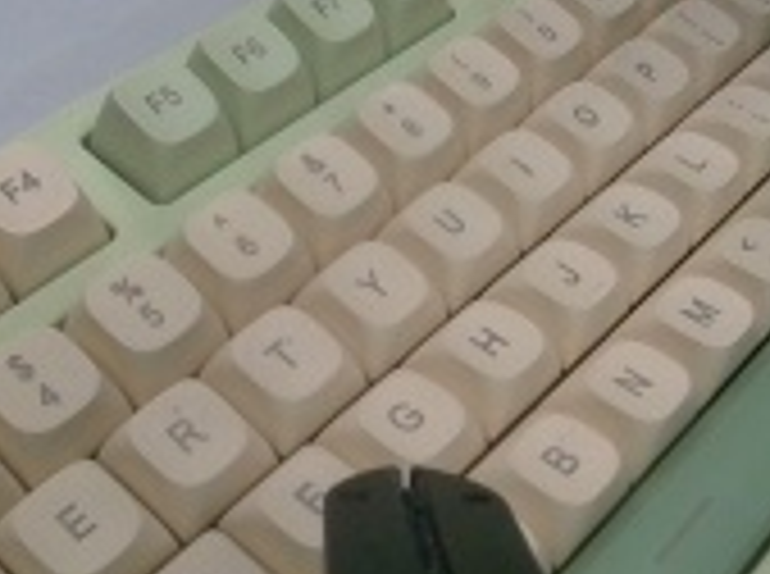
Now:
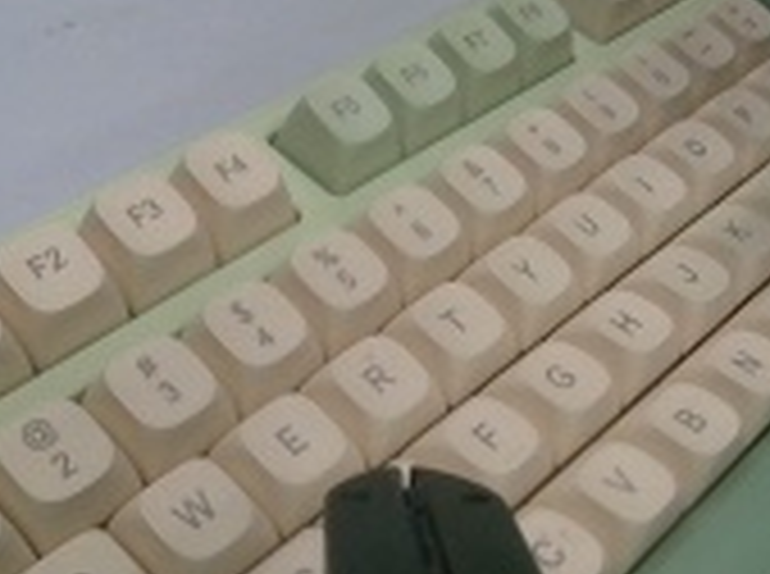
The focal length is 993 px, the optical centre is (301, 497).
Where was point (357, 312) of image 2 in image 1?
[165, 352]
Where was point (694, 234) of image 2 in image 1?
[577, 225]
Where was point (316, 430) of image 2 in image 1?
[108, 507]
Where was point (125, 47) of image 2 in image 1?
out of view
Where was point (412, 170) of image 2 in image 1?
[251, 167]
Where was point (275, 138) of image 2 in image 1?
[89, 140]
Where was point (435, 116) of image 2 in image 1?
[276, 99]
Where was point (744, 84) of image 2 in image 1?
[649, 33]
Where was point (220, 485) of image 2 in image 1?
out of view
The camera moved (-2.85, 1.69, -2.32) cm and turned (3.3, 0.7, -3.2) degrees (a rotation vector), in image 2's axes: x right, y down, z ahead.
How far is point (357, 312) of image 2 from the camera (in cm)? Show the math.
Match in image 1: (165, 352)
Lens distortion: small
Corrected for the turn = (165, 352) rotated by (-3.3, -0.7, 3.2) degrees = (160, 402)
Shift in x = 160 − 357 = -197 px
Pixels from centre = 160 − 301 = -141 px
Depth = (focal length × move right − pixels from centre × move ahead) / shift = (993 × (-2.85) − (-141) × (-2.32)) / (-197) = (-2830.05 − 327.12) / (-197) = -3157.17 / (-197) = 16.0 cm
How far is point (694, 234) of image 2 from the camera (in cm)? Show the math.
Match in image 1: (577, 225)
Lens distortion: small
Corrected for the turn = (577, 225) rotated by (-3.3, -0.7, 3.2) degrees = (573, 301)
Shift in x = 573 − 694 = -121 px
Pixels from centre = 573 − 301 = 272 px
Depth = (focal length × move right − pixels from centre × move ahead) / shift = (993 × (-2.85) − 272 × (-2.32)) / (-121) = (-2830.05 − (-631.04)) / (-121) = -2199.01 / (-121) = 18.2 cm
